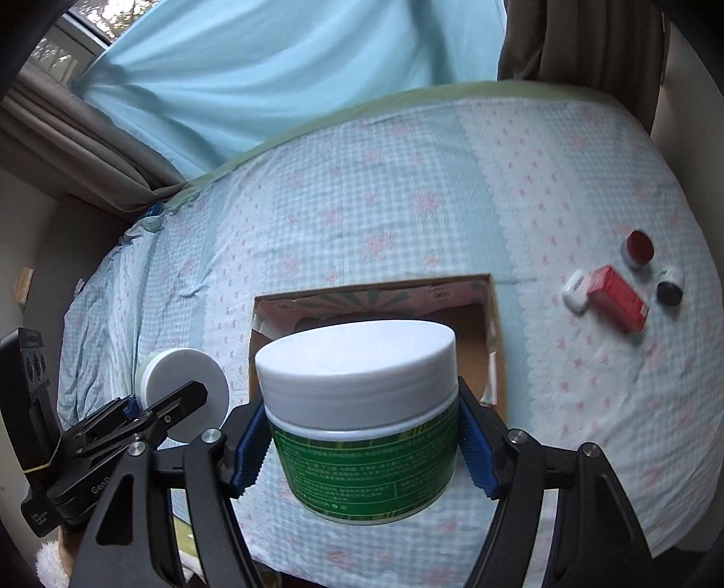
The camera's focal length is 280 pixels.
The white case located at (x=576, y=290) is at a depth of 29.8 cm.
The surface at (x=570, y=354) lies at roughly 29.8 cm from the camera.
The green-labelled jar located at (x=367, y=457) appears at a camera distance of 6.5 cm.
